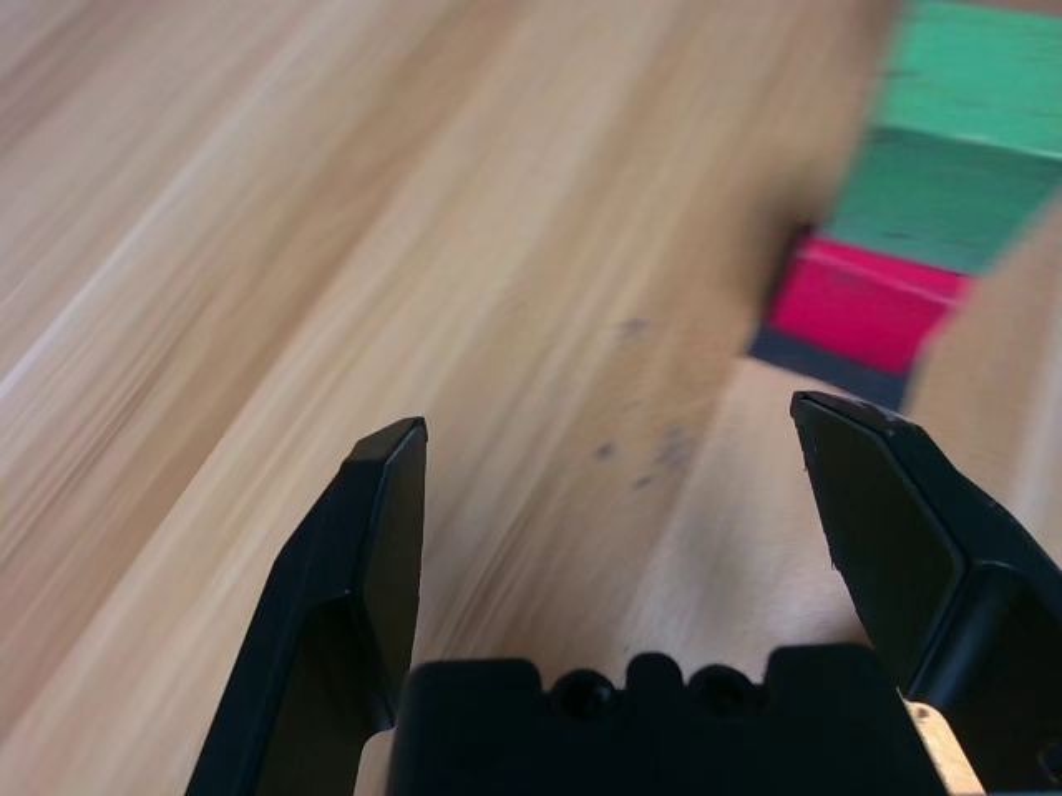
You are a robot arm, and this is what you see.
**To put the red block at (868, 305) at the image centre by turning the camera, should the camera turn right or left?
A) right
B) left**
A

**Rotating the picture 90 degrees counterclockwise, which would sit farther left, the green block at (956, 165) or the red block at (868, 305)?
A) the green block
B) the red block**
A

